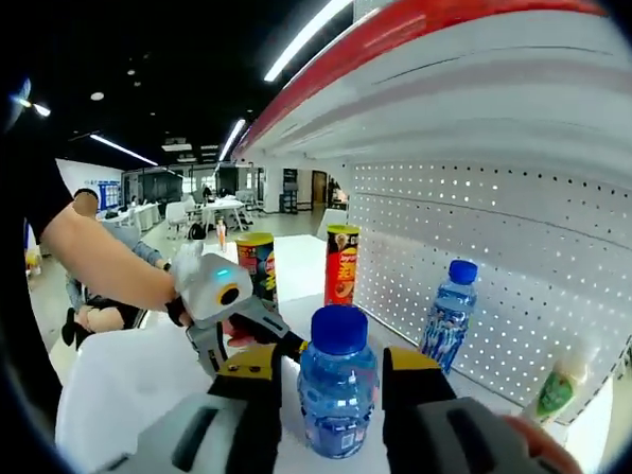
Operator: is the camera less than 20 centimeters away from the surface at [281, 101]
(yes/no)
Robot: yes
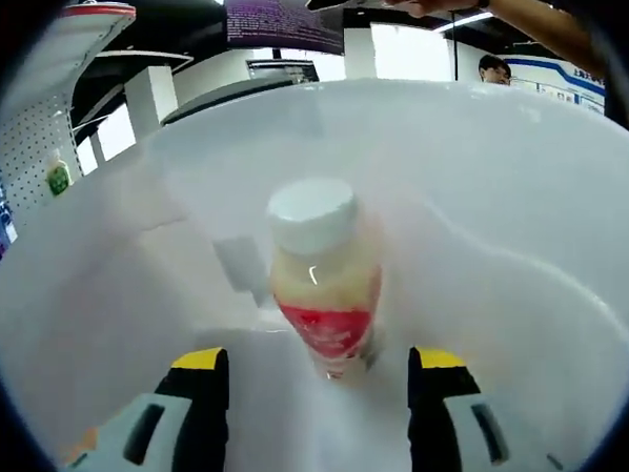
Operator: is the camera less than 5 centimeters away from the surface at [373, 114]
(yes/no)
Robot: no
